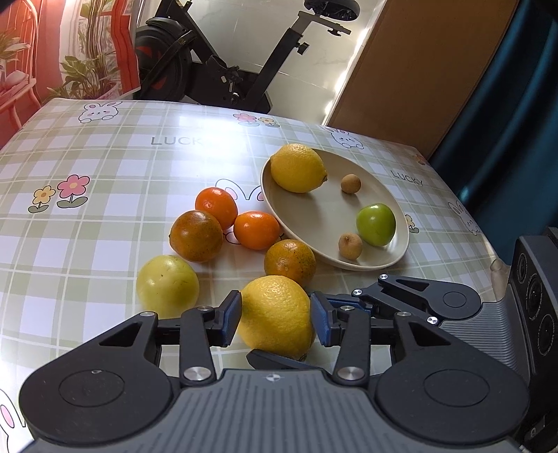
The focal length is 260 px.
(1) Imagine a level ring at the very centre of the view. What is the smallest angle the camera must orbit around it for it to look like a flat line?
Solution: About 45°.
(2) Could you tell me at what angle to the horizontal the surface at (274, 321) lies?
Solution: About 37°.
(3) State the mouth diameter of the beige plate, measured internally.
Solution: About 0.181 m.
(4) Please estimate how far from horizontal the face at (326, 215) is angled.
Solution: About 1°.
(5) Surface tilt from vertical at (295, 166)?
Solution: About 27°.
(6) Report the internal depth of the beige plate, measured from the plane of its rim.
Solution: About 0.023 m.
